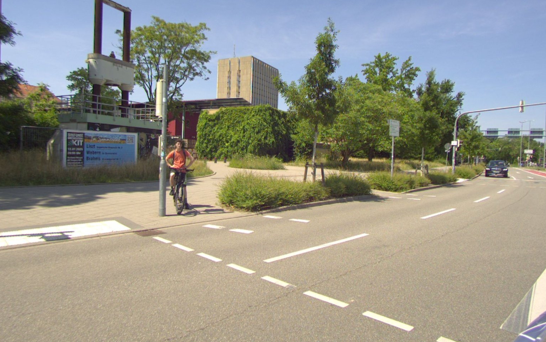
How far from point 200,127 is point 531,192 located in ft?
98.5

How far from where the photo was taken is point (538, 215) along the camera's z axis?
34.9 feet

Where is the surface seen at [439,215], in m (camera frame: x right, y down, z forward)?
(4.49, 1.15, 10.07)

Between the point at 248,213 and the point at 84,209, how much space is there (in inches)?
160

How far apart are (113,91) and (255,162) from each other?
97.2 ft

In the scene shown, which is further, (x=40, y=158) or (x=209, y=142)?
(x=209, y=142)

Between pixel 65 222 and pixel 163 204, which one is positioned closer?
pixel 65 222

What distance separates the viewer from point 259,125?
36.4 metres

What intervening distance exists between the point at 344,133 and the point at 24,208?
994 inches

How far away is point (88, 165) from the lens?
45.0 feet

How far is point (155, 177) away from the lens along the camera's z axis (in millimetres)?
14967

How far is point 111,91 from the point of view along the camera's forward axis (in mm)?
45942

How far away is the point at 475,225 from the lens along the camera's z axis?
861cm

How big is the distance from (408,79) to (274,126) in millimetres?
22705

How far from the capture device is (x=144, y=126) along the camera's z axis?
726 inches

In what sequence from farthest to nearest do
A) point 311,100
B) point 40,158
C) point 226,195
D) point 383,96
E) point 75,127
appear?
1. point 383,96
2. point 75,127
3. point 40,158
4. point 311,100
5. point 226,195

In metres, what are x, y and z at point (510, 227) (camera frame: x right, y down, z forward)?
(5.38, 1.22, 8.56)

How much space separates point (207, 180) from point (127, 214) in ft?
24.5

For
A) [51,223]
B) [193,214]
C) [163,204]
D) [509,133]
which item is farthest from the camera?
[509,133]

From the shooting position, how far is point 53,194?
391 inches

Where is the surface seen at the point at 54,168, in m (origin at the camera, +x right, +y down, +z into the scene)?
(-8.07, -0.08, 12.51)

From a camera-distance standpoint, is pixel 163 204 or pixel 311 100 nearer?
pixel 163 204

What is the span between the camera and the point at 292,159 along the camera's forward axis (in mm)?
41169
